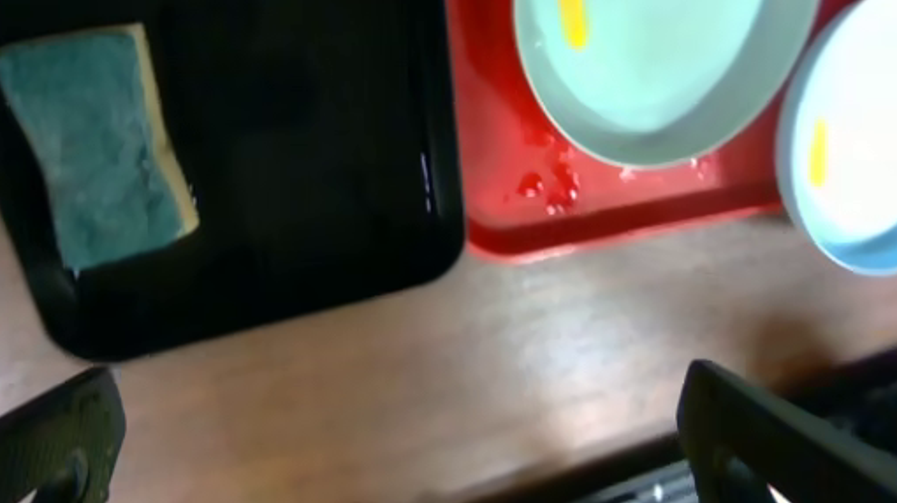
What's the real length of the sponge, longest dimension, in cm?
=> 8.9 cm
Which is farther away in this picture, the sponge or the red tray seen at (482,88)?
=> the red tray
Between the red tray seen at (482,88) and the black tray seen at (299,88), how far is it, in cm?
=> 9.4 cm
